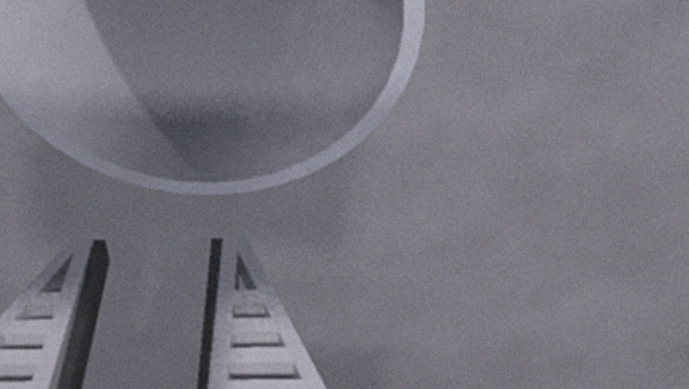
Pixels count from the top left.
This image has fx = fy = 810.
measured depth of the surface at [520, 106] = 274 mm
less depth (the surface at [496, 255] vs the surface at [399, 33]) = the surface at [399, 33]
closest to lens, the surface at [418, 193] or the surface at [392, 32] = the surface at [392, 32]
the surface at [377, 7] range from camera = 137 mm
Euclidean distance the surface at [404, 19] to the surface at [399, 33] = 4 mm
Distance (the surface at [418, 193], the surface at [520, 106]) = 49 mm
